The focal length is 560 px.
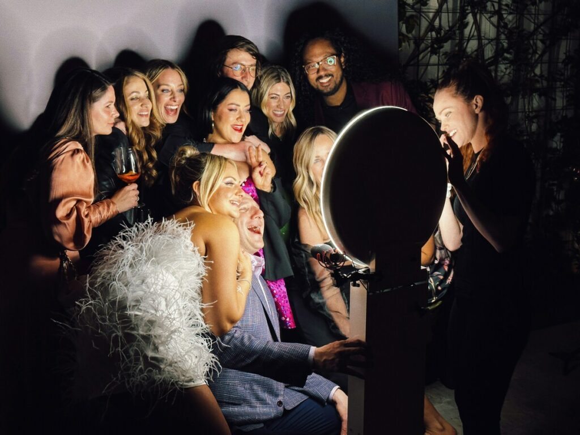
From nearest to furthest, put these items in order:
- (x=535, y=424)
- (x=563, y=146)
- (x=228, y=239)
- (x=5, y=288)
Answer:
1. (x=5, y=288)
2. (x=228, y=239)
3. (x=535, y=424)
4. (x=563, y=146)

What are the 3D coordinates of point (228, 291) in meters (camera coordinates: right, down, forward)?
(-0.24, 0.29, 2.17)

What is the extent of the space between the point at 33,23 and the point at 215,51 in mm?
696

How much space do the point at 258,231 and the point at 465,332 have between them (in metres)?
1.09

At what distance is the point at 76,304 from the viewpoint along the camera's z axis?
1905 mm

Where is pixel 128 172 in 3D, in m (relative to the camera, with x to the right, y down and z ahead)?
(-0.59, -0.16, 2.02)

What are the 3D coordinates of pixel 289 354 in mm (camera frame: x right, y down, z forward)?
(-1, 522, 2121)

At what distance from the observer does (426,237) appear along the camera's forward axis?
188 centimetres

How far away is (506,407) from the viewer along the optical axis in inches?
136

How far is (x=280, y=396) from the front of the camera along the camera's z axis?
2316mm

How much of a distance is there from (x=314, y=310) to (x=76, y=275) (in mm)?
1249

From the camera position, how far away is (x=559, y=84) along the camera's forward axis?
427 cm

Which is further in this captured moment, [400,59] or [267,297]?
[400,59]

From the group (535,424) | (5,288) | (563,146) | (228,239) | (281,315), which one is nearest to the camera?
(5,288)

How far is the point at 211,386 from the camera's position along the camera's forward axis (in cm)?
220

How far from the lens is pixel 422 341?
1.93m

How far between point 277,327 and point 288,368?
1.09ft

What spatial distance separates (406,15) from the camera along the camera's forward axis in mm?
3500

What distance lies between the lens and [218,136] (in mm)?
2326

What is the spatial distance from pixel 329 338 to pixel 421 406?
0.92 metres

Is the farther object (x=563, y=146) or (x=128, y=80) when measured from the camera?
(x=563, y=146)

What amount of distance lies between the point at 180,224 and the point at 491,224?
1.34 meters

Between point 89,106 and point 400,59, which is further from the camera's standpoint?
point 400,59
